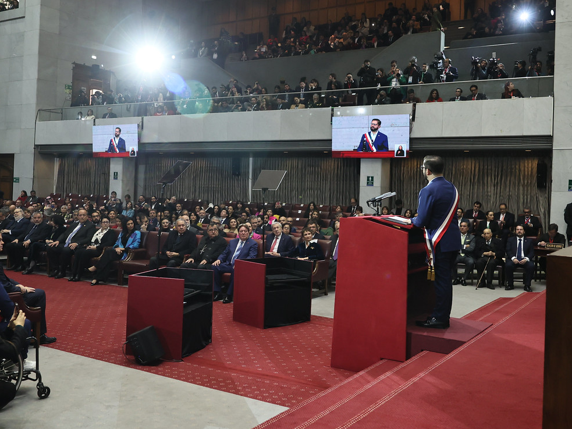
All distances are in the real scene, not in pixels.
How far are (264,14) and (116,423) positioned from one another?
22.9 metres

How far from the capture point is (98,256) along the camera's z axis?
380 inches

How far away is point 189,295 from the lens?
566cm

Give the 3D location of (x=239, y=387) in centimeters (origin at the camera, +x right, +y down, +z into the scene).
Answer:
(-36, 134, 443)

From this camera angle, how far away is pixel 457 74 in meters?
13.0

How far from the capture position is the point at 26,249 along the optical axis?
10.4 m

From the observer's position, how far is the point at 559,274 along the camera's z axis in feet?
5.63

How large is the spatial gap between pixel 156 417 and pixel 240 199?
13074 millimetres

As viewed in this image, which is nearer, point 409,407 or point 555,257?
point 555,257

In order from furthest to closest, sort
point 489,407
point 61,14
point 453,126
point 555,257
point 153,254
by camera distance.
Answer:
point 61,14
point 453,126
point 153,254
point 489,407
point 555,257

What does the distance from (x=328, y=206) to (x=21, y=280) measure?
23.5ft

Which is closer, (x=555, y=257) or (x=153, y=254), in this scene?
(x=555, y=257)

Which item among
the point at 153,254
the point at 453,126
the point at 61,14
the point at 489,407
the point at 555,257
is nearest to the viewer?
the point at 555,257

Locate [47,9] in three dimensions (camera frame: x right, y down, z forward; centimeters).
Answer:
(-809, -695, 1862)

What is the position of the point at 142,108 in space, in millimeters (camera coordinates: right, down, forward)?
(-4333, -3205, 16732)

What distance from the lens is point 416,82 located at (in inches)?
507

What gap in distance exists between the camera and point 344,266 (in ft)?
14.3

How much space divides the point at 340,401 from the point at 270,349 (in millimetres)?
2448

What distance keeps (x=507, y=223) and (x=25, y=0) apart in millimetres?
17088

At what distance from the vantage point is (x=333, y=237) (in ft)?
31.3

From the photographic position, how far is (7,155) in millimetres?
19449

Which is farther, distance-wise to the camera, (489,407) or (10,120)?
(10,120)

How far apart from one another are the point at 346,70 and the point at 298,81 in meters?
1.63
